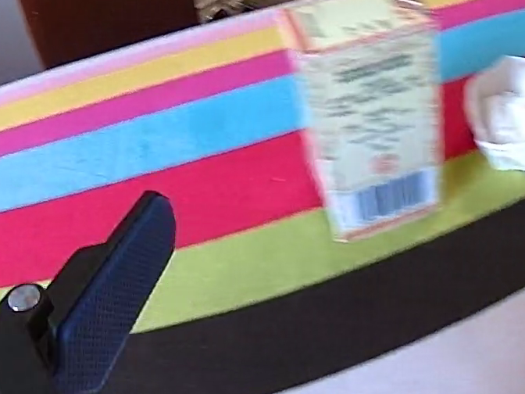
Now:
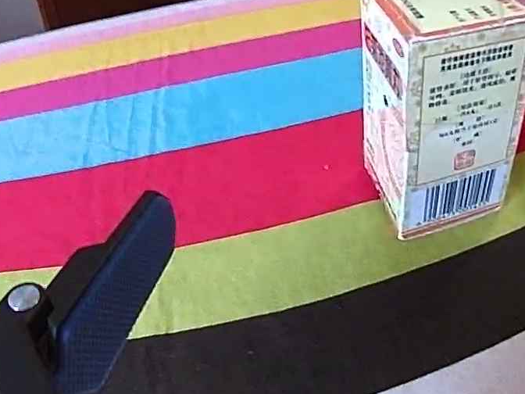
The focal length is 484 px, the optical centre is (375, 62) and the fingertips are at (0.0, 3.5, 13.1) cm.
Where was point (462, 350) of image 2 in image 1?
[387, 344]
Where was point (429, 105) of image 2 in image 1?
[333, 115]
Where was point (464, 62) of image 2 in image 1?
[362, 74]
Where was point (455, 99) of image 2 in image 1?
[360, 108]
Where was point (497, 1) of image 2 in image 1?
[395, 13]
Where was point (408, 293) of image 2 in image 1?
[343, 291]
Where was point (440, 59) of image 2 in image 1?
[335, 72]
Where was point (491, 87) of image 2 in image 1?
[396, 95]
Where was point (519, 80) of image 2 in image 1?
[427, 85]
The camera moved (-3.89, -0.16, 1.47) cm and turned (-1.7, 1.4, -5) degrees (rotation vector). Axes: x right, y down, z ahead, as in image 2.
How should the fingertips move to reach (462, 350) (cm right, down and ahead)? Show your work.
Match in image 1: (387, 344)
Lens distortion: too large to triangulate
Depth by eye ≈ 15.3 cm
Right of the camera ≈ 3.2 cm
Down from the camera ≈ 10.6 cm
Offset = (right, down, depth) − fingertips = (3.2, 10.6, 15.3) − (0.0, 3.5, 13.1) = (3.2, 7.1, 2.2) cm
Is that point where the fingertips would close? no
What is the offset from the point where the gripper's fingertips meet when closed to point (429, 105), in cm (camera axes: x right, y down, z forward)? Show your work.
Match in image 1: (333, 115)
Lens distortion: small
Without the rotation = (333, 115) rotated by (1.7, -1.4, 5) degrees = (317, 96)
Parallax in x = 317 − 429 = -112 px
Pixels from centre = 317 − 375 = -58 px
Depth = (focal length × move right − pixels from centre × move ahead) / parallax = (484 × (-3.89) − (-58) × 1.47) / (-112) = (-1882.76 − (-85.26)) / (-112) = -1797.5 / (-112) = 16.0 cm
Right of the camera = (x − centre x) × depth / focal length = (429 − 375) × 16.0 / 484 = 1.8 cm
Down from the camera = (y − centre y) × depth / focal length = (105 − 62) × 16.0 / 484 = 1.4 cm
Offset = (right, down, depth) − fingertips = (1.8, 1.4, 16.0) − (0.0, 3.5, 13.1) = (1.8, -2.1, 2.9) cm
Is that point where the fingertips would close? no
